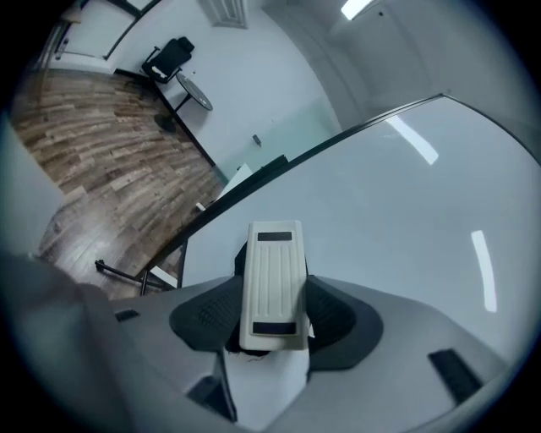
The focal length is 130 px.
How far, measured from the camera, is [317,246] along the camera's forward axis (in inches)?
5.52

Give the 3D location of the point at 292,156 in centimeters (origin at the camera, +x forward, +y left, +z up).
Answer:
(200.7, -32.3, 100.6)

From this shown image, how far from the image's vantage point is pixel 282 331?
2.98 inches

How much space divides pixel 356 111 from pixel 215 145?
2.508m

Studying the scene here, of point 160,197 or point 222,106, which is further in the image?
point 222,106

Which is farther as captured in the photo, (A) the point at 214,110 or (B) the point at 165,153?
(A) the point at 214,110

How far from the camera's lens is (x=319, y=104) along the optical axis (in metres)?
1.566

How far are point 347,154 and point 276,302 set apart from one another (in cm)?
23.1

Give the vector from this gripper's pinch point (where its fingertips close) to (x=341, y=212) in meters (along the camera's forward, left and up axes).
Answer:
(0.037, -0.091, 0.057)

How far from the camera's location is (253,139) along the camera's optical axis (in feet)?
6.068

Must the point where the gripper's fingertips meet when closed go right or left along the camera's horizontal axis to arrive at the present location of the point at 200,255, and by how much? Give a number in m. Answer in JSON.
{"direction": "left", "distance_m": 0.145}

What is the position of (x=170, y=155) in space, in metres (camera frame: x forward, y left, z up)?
(1.316, 1.339, 0.799)

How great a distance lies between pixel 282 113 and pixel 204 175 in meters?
1.541

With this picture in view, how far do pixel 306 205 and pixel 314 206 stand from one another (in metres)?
0.011

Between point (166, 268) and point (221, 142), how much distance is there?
1949mm

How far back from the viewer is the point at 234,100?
1499mm

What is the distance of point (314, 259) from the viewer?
0.135 m

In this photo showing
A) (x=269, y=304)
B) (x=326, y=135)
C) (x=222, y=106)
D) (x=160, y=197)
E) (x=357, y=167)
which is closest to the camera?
(x=269, y=304)

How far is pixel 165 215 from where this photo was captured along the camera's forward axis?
101.4 centimetres

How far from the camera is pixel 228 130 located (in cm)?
175.9

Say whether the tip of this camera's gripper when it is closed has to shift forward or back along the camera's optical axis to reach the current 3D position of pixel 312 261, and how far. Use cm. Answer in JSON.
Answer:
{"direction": "forward", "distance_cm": 2.8}

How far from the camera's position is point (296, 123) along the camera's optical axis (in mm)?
1729

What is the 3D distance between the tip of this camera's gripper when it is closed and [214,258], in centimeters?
15.3

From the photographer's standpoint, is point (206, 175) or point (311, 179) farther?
point (206, 175)

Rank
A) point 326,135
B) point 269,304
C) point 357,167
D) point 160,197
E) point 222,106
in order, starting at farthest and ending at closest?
point 326,135, point 222,106, point 160,197, point 357,167, point 269,304

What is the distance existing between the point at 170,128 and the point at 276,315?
2.546m

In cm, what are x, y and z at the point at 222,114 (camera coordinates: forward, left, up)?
(160.9, 77.9, 158.5)
